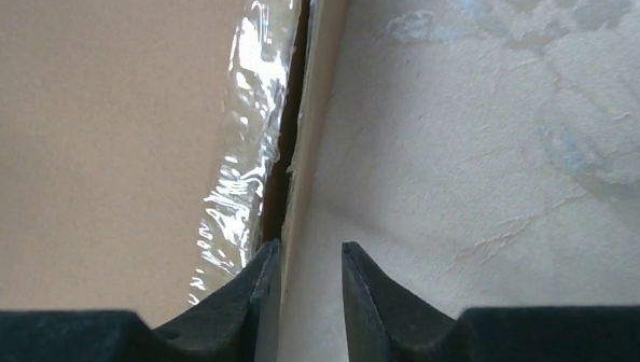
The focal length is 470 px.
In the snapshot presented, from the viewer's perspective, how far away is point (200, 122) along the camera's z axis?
155 mm

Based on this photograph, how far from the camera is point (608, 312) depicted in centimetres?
3.5

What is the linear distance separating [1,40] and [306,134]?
12.1 centimetres

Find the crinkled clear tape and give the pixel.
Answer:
(247, 108)

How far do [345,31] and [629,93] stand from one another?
11.5 centimetres

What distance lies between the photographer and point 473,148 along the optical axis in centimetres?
19.3

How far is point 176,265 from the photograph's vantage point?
0.163 metres

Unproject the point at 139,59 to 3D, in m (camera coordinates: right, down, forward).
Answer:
(-0.062, -0.042, 0.158)

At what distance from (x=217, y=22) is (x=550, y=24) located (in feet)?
0.422

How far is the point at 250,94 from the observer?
0.149 metres

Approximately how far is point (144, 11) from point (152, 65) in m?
0.019

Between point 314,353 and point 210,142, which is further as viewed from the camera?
point 314,353

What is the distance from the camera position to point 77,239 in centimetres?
17.2

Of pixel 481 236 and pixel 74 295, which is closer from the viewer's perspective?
pixel 74 295

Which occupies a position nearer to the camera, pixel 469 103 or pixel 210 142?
pixel 210 142

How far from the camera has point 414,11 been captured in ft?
0.633

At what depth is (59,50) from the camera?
6.53 inches

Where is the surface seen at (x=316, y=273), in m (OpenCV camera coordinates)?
(-0.002, 0.042, 0.216)
